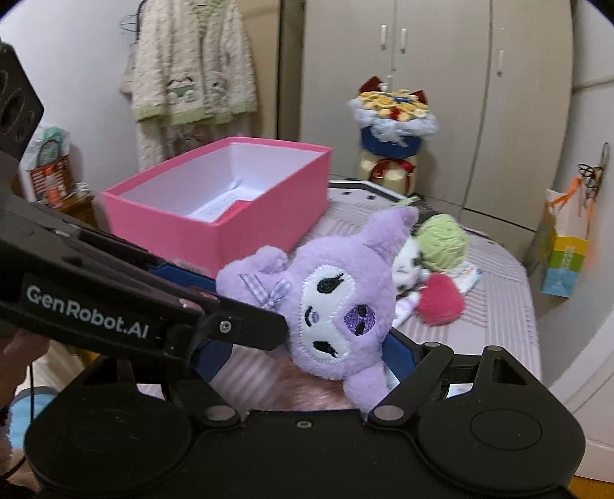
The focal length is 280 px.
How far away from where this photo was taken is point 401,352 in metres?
0.115

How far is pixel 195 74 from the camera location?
2.835 ft

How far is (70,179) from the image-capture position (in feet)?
3.085

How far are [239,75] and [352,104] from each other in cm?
60.0

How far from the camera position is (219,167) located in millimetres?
489

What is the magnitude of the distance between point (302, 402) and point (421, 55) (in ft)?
3.520

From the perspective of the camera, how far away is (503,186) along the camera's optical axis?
0.847 meters

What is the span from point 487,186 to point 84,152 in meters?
1.880

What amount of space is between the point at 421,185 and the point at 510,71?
59.1 cm

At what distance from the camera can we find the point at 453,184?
37.03 inches

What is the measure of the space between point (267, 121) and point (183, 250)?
1178 millimetres

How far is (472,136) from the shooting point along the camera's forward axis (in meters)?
0.812

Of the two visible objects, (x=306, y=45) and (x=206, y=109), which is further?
(x=206, y=109)

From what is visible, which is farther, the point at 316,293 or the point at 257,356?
the point at 257,356

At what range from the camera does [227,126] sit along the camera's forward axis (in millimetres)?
1184

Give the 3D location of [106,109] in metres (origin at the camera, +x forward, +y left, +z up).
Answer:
(1.089, 1.062, 0.845)

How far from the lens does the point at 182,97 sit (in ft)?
2.884

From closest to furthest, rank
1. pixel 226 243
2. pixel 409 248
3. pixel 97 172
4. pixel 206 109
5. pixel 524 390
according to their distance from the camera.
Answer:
pixel 524 390 < pixel 226 243 < pixel 409 248 < pixel 206 109 < pixel 97 172

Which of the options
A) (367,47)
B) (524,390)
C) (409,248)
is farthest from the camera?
(367,47)

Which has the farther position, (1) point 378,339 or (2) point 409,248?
(2) point 409,248

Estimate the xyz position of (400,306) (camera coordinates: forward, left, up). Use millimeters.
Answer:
(295, -105, -42)

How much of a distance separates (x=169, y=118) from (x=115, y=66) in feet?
2.340

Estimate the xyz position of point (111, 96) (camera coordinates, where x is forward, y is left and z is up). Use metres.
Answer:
(1.079, 1.035, 0.917)
